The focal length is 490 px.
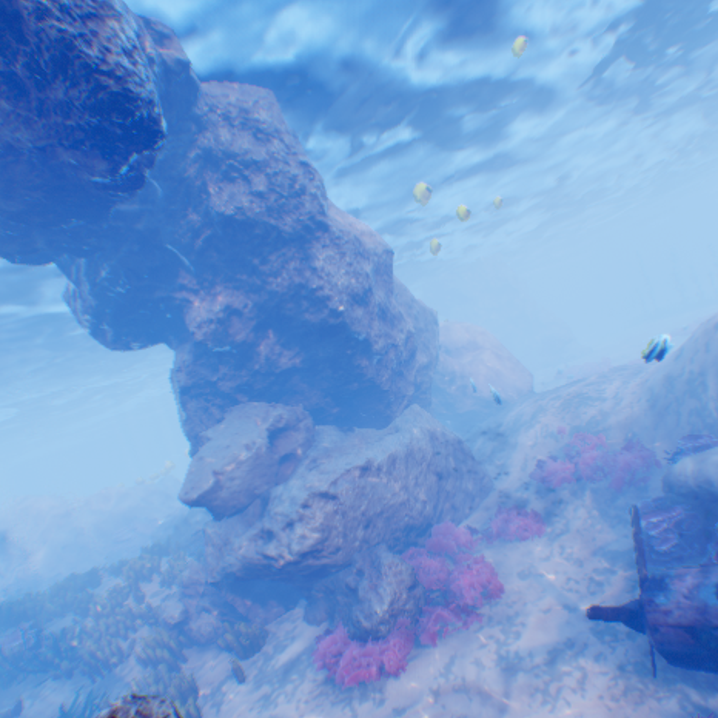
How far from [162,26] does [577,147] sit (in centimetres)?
2313

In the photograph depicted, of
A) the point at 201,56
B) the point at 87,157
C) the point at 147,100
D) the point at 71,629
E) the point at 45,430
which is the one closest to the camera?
the point at 147,100

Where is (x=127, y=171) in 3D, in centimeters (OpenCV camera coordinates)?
(-371, -298, 863)

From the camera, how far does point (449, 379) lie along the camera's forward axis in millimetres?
22528

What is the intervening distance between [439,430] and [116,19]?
38.5 feet

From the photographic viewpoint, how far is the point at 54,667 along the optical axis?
41.9 feet

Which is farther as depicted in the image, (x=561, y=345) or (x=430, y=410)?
(x=561, y=345)

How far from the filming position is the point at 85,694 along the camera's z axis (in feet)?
38.4

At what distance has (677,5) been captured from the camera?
1601 cm

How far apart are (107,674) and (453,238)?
110 ft

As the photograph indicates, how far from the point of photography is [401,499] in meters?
12.0

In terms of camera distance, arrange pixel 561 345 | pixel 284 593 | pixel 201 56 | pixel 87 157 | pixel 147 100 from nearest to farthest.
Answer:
pixel 147 100, pixel 87 157, pixel 201 56, pixel 284 593, pixel 561 345

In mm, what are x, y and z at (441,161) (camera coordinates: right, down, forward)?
(3678, -8486, 21975)

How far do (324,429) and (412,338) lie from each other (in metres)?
4.06

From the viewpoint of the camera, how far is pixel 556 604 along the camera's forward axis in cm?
924

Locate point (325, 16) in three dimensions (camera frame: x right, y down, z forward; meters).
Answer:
(-0.65, -7.40, 11.52)

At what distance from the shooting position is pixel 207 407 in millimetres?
14459

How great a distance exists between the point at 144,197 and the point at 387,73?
7.49 m

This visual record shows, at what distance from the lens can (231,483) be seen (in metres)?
12.1

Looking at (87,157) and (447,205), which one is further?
(447,205)

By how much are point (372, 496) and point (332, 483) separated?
3.99 feet

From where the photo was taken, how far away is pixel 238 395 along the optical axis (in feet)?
46.4

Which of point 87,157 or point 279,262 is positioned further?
point 279,262
